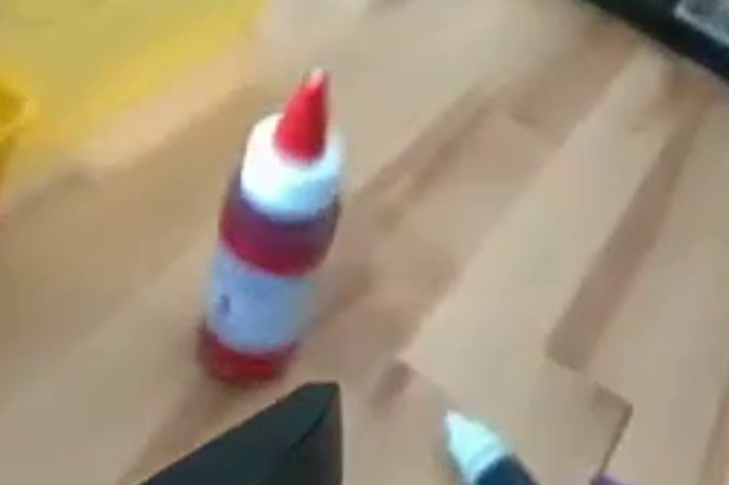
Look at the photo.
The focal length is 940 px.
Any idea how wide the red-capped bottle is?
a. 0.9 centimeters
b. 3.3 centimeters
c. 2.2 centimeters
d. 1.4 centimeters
b
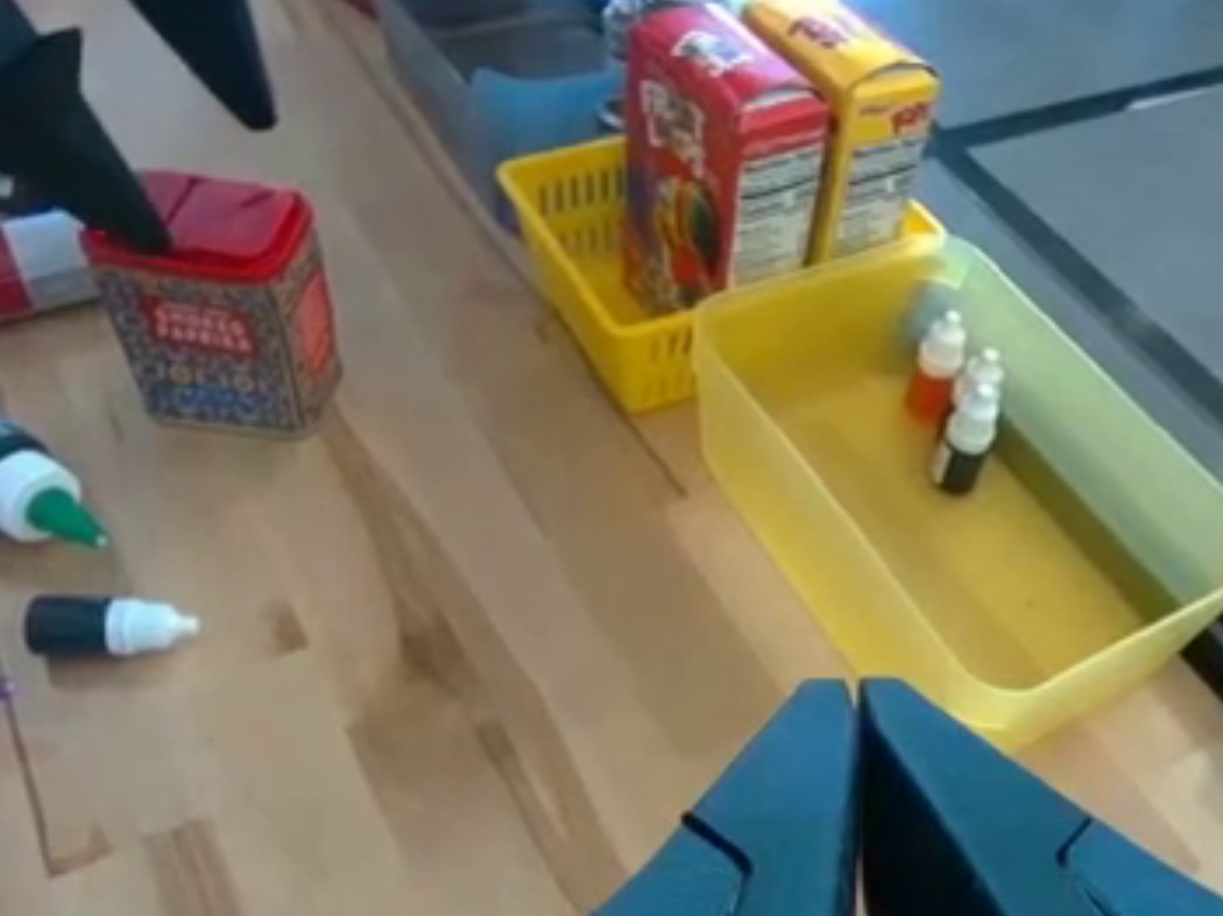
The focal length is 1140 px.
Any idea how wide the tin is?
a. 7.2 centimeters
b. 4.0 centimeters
a
